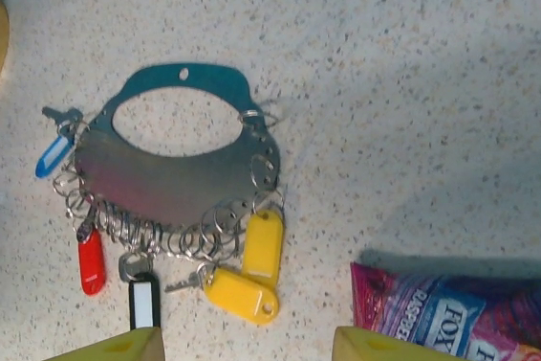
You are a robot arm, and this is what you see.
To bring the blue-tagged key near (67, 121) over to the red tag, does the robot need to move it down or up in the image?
down
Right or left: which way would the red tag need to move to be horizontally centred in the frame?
right
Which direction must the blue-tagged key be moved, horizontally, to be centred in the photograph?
right
